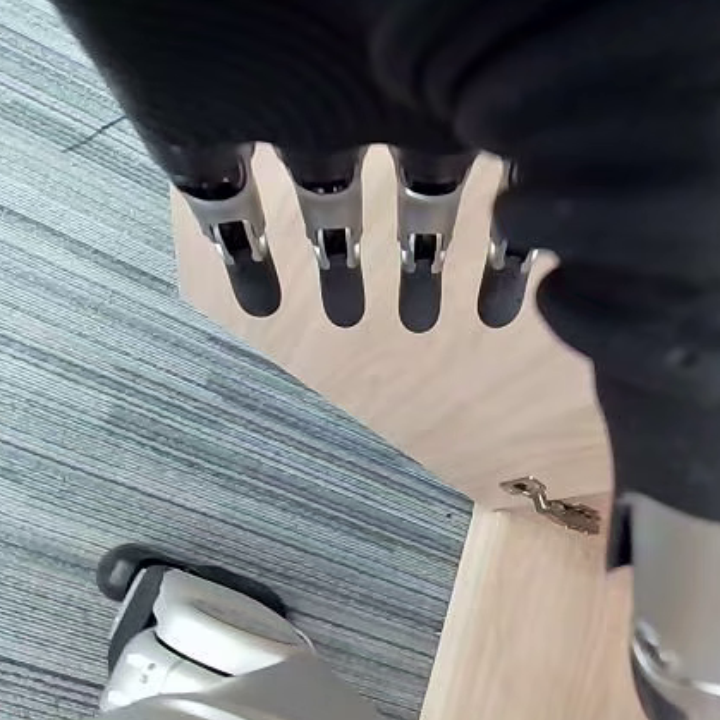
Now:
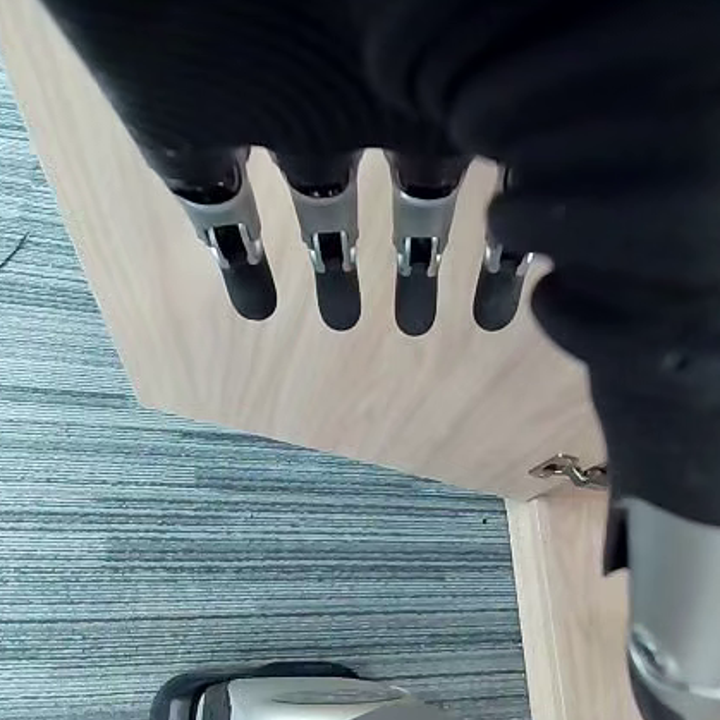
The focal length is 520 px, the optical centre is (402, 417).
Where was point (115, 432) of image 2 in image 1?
[152, 314]
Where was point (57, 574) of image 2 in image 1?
[60, 418]
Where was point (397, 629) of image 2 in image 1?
[335, 578]
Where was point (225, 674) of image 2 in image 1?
[172, 559]
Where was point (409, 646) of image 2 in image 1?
[340, 597]
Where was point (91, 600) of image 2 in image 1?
[81, 451]
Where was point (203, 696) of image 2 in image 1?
[144, 571]
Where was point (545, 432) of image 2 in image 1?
[524, 453]
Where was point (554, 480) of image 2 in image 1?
[520, 499]
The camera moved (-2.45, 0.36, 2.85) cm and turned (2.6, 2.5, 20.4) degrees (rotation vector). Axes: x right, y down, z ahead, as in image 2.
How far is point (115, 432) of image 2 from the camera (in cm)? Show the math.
Match in image 1: (152, 314)
Lens distortion: small
Corrected for the turn = (152, 314) rotated by (-2.6, -2.5, -20.4) degrees = (108, 435)
Disparity in x = 108 - 115 = -7 px, too small to triangulate
Depth by eye ≈ 57.4 cm
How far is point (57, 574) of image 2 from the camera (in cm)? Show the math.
Match in image 1: (60, 418)
Lens distortion: small
Corrected for the turn = (60, 418) rotated by (-2.6, -2.5, -20.4) degrees = (52, 569)
Disparity in x = 52 - 57 = -5 px, too small to triangulate
Depth by eye ≈ 50.8 cm
